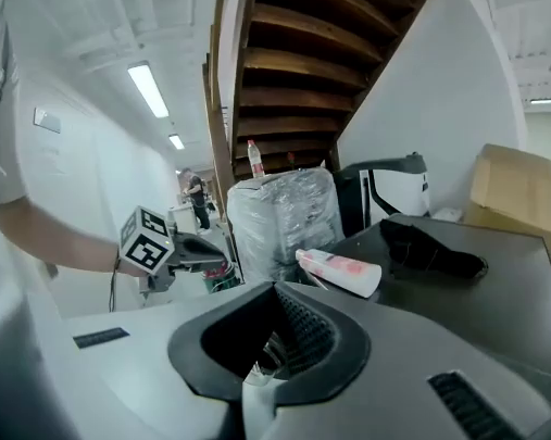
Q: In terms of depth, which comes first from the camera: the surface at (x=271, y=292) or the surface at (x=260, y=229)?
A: The surface at (x=271, y=292), it seems.
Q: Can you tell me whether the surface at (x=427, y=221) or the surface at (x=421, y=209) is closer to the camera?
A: The surface at (x=427, y=221) is nearer the lens.
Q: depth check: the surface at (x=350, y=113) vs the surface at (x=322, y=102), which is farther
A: The surface at (x=350, y=113) is farther.
